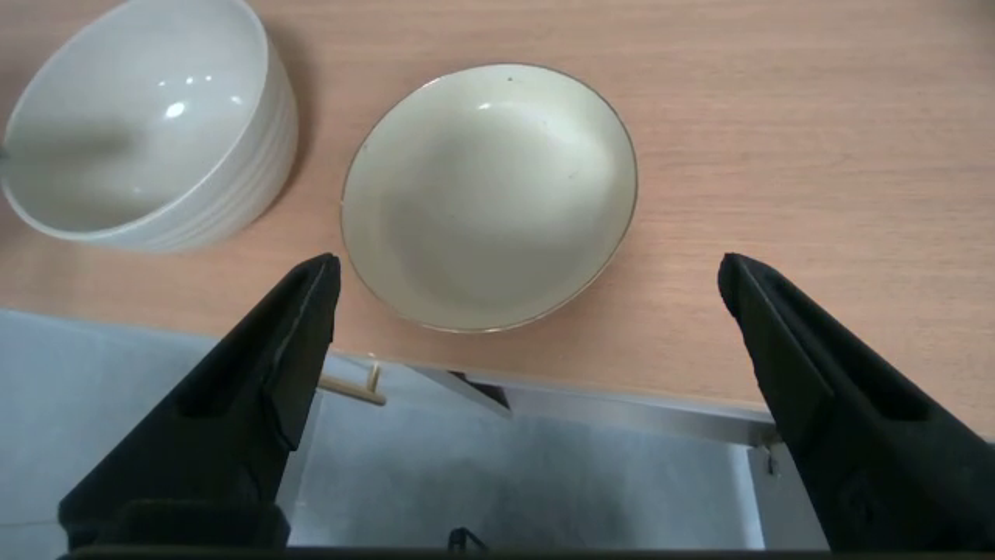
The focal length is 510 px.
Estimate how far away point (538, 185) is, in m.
0.283
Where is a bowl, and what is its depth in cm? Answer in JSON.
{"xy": [488, 193], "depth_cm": 28.8}
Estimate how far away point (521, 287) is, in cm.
26.0
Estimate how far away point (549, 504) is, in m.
0.919
